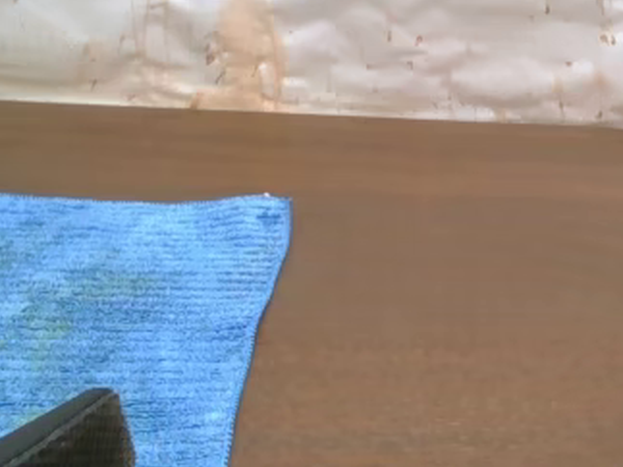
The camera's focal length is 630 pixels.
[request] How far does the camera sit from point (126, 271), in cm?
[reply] 40.8 cm.
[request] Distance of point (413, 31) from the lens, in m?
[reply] 0.568 m.
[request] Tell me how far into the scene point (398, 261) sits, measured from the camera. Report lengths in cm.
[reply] 41.5 cm.
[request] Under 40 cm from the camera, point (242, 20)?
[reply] No.
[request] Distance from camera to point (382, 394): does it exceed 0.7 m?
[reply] No.
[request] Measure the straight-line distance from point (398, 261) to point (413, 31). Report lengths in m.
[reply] 0.260 m.
